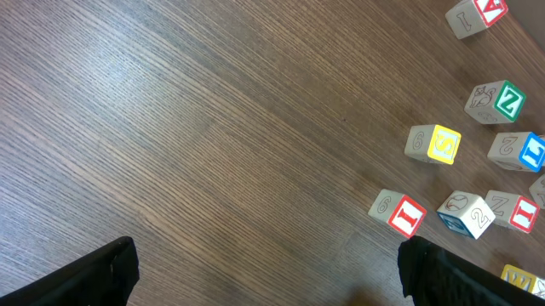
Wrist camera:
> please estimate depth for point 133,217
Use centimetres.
21.7
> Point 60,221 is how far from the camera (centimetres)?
20.6
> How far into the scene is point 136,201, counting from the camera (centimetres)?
21.7
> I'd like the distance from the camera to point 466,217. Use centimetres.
25.2
